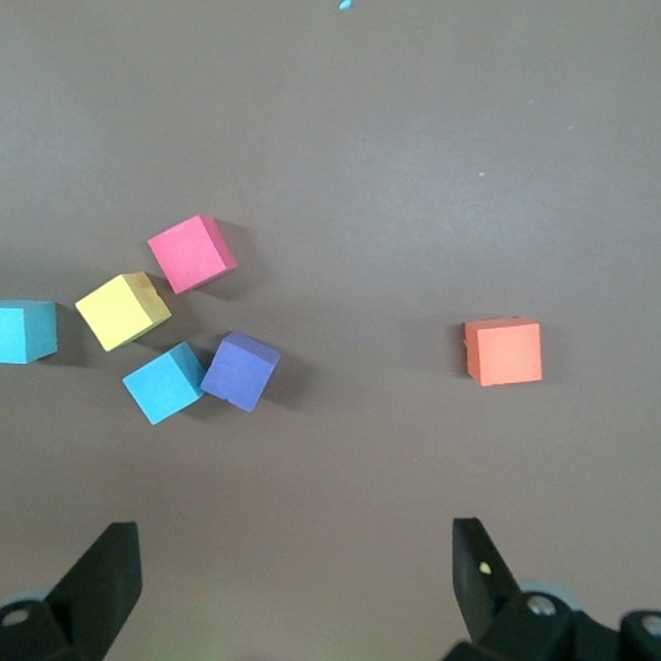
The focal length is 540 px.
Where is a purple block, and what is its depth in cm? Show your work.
Pixel: (241, 368)
Opposite edges: (226, 398), (255, 341)
Size in the image = √((255 − 226)² + (398 − 341)²) = 64 px
Real size ≈ 6.9 cm
Depth = focal length × real size / size in the image = 540 × 6.9 / 64 = 58.2 cm
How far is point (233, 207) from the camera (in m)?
0.58
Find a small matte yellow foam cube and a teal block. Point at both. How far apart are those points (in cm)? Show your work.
Small matte yellow foam cube: pixel (126, 309), depth ≈ 53.9 cm
Teal block: pixel (13, 331), depth ≈ 54.7 cm
Gap in the image plane ≈ 12.3 cm
Depth gap = 54.7 − 53.9 = 0.8 cm
Distance = √(gap in the image plane² + depth gap²) = √(12.3² + 0.8²) = 12.3 cm
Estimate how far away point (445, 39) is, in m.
0.54
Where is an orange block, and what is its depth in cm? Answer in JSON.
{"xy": [501, 344], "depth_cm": 53.1}
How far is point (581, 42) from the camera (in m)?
0.53
